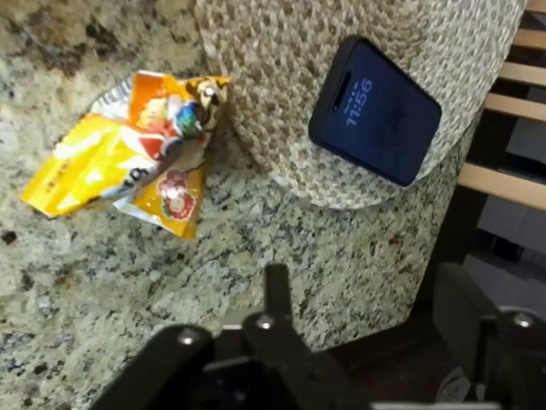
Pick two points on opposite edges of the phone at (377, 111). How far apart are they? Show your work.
Physical size ~ 7.3 cm
Edge pixels: (353, 163), (398, 67)
Size in pixels = sqrt((398 - 353)**2 + (163 - 67)**2) = 106 px
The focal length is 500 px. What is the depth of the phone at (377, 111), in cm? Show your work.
Depth = focal length * physical size / size in pixels = 500 * 7.3 / 106 = 34.4 cm
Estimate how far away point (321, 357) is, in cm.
10.2
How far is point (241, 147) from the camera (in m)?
0.303
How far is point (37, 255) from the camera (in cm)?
24.2
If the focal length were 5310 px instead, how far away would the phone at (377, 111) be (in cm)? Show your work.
Depth = focal length * physical size / size in pixels = 5310 * 7.3 / 106 = 365.7 cm
